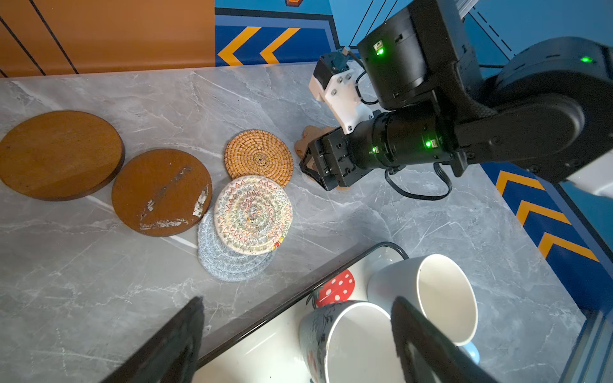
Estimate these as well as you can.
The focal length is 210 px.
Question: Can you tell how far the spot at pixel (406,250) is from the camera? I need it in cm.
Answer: 37.0 cm

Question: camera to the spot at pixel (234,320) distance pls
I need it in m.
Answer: 0.253 m

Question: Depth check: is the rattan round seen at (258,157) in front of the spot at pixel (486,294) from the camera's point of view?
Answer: yes

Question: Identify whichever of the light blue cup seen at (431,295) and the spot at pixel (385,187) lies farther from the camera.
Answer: the spot at pixel (385,187)

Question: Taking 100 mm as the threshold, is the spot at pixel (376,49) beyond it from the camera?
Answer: yes

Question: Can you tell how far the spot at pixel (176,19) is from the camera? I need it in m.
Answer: 0.320 m

